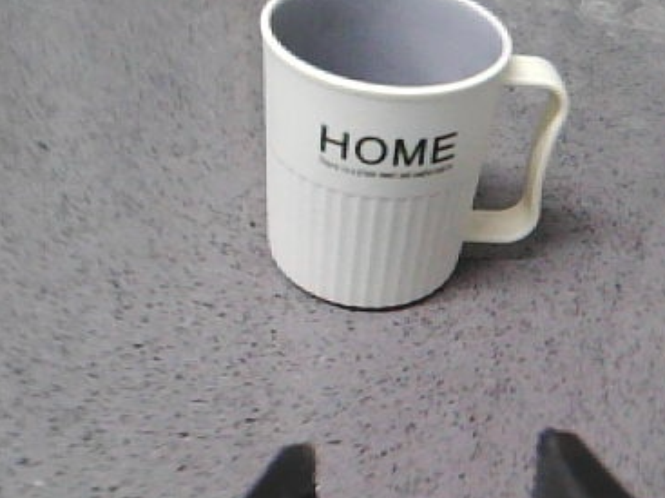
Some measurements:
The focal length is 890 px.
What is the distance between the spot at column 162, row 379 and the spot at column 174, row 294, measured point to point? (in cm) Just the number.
4.1
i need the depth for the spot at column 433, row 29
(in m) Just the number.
0.325
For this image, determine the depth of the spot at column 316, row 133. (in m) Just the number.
0.281
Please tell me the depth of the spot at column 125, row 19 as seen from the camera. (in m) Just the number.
0.482
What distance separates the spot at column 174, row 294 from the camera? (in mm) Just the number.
329
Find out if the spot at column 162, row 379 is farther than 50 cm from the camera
No
